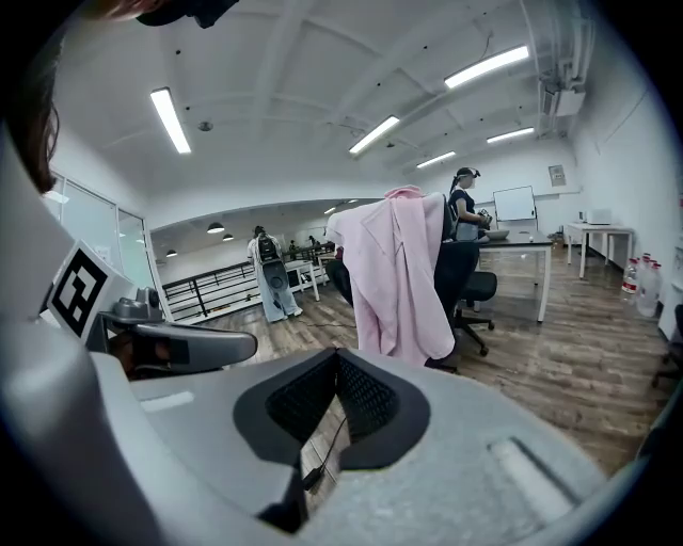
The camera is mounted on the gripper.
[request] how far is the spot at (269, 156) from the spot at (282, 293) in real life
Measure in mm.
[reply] The distance is about 3130 millimetres.
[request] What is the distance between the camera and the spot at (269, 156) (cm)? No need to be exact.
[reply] 307 centimetres or so.
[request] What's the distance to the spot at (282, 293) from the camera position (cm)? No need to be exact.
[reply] It's 233 centimetres away.
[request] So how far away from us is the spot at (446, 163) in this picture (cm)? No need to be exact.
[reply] About 395 centimetres.
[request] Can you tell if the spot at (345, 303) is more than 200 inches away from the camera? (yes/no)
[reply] no
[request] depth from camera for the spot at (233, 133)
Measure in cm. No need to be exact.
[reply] About 229 centimetres.
